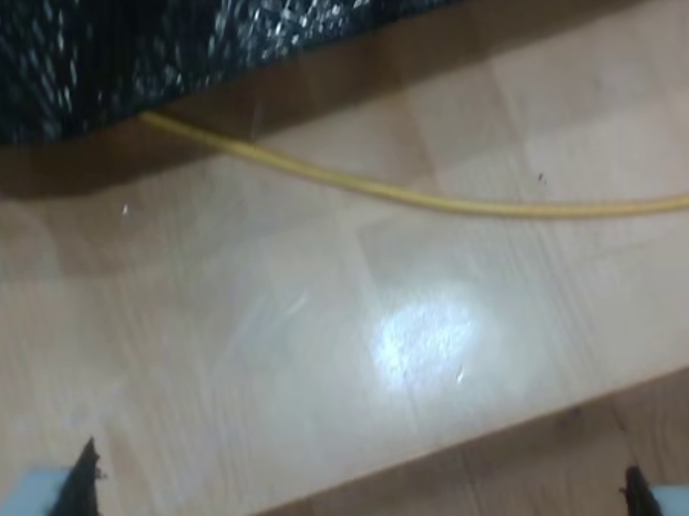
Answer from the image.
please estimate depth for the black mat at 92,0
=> 36.7 centimeters.
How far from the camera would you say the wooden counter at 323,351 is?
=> 42.0 centimeters.
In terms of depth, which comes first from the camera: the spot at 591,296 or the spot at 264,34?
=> The spot at 264,34.
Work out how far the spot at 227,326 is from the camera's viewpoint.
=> 42.2 centimeters.
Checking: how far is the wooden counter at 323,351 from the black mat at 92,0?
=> 17.6 centimeters.
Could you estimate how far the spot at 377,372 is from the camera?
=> 41.7 centimeters.
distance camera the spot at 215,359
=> 41.9 centimeters.
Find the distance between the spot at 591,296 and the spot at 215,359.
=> 17.2 centimeters.
